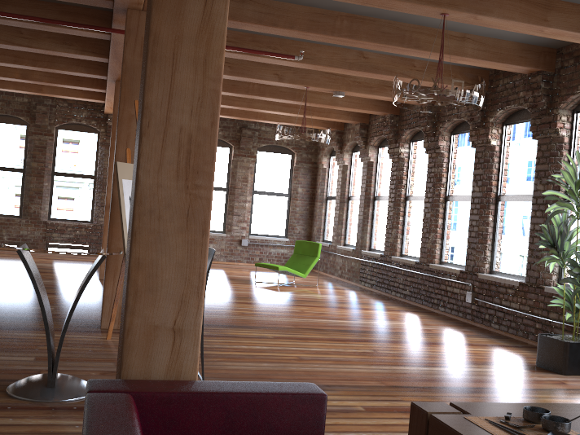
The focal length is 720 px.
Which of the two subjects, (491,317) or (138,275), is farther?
(491,317)

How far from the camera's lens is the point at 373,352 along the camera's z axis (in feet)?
22.6

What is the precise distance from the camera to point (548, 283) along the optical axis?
8.12m

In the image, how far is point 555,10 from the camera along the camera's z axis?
255 inches

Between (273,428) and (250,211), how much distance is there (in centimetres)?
1424

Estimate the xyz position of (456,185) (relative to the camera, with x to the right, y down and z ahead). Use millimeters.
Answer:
(2487, -480, 10713)

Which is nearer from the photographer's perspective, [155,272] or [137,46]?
[155,272]

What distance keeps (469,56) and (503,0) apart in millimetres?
1554

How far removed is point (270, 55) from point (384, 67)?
5.80 ft

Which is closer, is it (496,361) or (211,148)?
(211,148)

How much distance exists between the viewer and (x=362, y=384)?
549 centimetres

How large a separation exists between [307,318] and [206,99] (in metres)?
6.29

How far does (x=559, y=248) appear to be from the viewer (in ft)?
22.1

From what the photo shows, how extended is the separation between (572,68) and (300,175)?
9612 mm

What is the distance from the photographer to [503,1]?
6336 millimetres

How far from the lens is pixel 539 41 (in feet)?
26.1

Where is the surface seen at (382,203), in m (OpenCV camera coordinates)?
(1.72, -0.26, 13.39)

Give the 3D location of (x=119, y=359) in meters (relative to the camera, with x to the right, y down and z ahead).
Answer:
(-0.66, 0.55, 2.79)

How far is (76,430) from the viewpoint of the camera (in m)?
3.88

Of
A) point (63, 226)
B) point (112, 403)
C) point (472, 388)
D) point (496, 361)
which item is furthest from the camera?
point (63, 226)

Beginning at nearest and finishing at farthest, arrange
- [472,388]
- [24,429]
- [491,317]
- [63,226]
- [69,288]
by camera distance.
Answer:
[24,429] → [472,388] → [491,317] → [69,288] → [63,226]

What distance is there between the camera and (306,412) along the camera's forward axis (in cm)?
265

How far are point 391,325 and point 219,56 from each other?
6.54 meters
